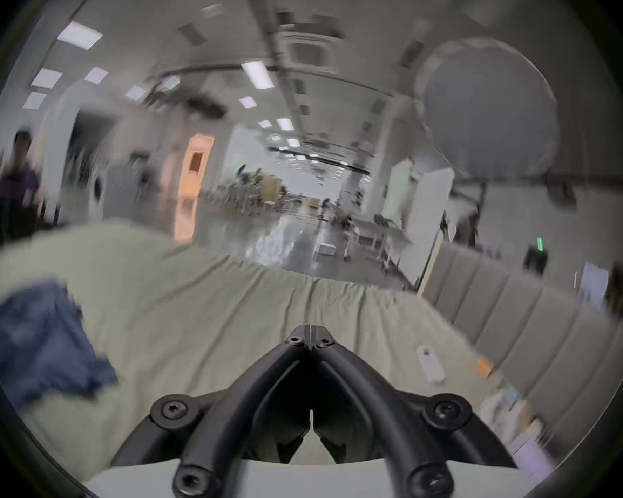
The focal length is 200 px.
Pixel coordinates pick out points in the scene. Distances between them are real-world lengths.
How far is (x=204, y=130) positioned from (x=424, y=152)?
782.6 centimetres

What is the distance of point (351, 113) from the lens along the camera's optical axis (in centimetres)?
598.5

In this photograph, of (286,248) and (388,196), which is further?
(388,196)

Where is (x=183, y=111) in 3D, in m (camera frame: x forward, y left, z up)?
(5.090, 4.669, 4.960)

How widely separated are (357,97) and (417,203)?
15.001 feet

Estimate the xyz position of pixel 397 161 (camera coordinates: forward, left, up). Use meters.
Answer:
(5.335, -2.617, 2.668)

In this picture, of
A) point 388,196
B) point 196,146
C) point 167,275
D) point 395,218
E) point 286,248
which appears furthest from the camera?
point 196,146

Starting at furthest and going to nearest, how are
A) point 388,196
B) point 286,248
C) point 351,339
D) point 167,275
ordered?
point 388,196 > point 286,248 > point 167,275 > point 351,339

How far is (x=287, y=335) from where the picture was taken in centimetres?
50.6

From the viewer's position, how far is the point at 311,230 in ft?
17.05

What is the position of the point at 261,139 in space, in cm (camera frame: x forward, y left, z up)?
(645.6, 185.5, 403.2)

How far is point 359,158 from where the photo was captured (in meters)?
7.26

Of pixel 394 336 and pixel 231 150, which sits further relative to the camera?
pixel 231 150

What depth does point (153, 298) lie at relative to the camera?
1.486 ft

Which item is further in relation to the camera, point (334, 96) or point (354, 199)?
point (354, 199)

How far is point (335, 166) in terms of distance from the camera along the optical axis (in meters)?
7.05

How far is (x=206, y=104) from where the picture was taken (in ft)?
15.97

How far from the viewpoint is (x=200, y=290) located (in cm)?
58.5

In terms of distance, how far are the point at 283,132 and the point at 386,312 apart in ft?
24.69

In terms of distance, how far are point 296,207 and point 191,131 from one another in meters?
5.08

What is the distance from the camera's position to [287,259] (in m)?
2.67

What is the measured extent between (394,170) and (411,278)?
2843 mm

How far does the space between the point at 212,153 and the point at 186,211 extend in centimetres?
342.6
